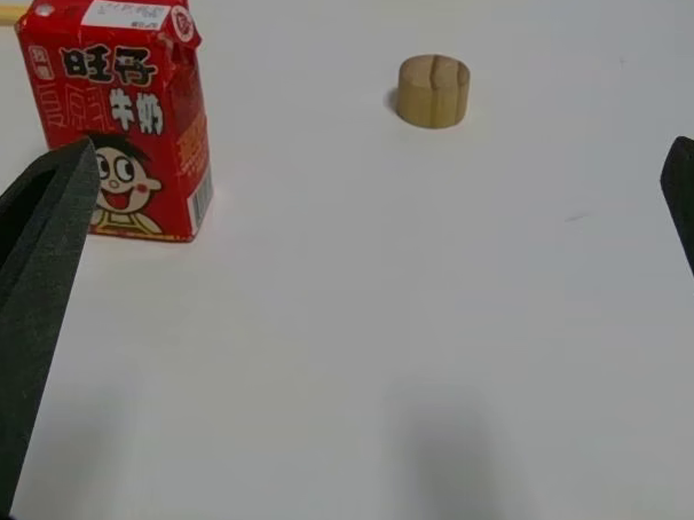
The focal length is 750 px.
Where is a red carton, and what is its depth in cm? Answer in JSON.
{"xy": [107, 38], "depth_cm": 22.6}
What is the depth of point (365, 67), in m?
0.384
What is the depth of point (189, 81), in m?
0.246
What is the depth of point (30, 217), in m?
0.105
